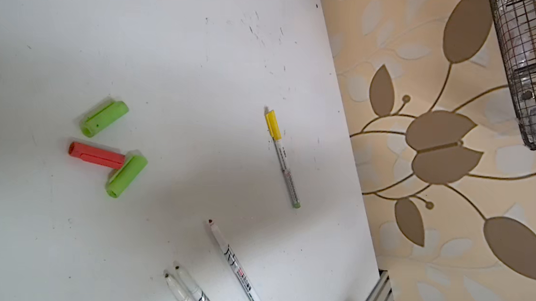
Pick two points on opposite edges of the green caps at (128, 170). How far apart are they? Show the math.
Real size ≈ 4.1 cm
Edge pixels: (109, 195), (141, 155)
Size in pixels = √((141 - 109)² + (195 - 155)²) = 51 px
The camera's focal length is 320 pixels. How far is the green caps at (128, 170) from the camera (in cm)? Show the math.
Depth = focal length × real size / size in pixels = 320 × 4.1 / 51 = 25.7 cm
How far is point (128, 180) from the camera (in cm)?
26.6
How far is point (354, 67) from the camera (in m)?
0.766
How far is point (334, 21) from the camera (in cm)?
78.3
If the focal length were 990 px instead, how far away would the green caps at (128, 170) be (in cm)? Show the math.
Depth = focal length × real size / size in pixels = 990 × 4.1 / 51 = 79.6 cm
